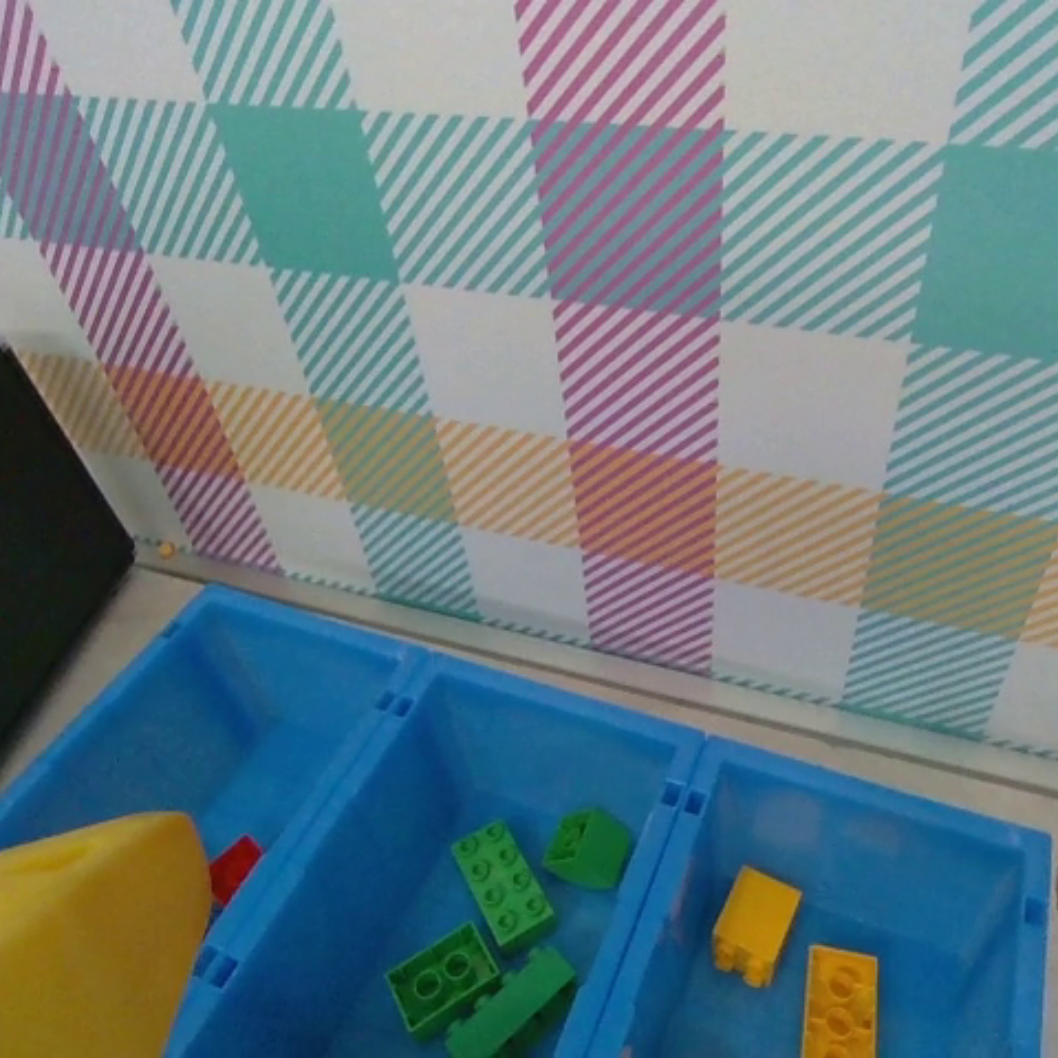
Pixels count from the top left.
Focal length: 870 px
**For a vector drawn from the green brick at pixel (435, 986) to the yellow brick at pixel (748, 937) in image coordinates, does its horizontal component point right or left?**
right

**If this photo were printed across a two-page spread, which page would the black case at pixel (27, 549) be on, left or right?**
left

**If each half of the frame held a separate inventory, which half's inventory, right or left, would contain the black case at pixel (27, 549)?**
left

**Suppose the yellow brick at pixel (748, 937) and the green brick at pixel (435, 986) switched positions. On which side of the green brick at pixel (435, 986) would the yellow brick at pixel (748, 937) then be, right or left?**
left

